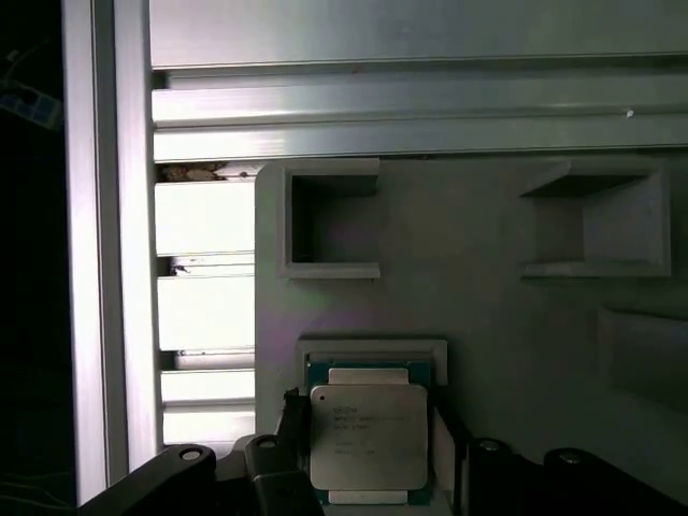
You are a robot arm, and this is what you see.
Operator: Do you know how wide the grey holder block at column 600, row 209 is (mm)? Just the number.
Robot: 47
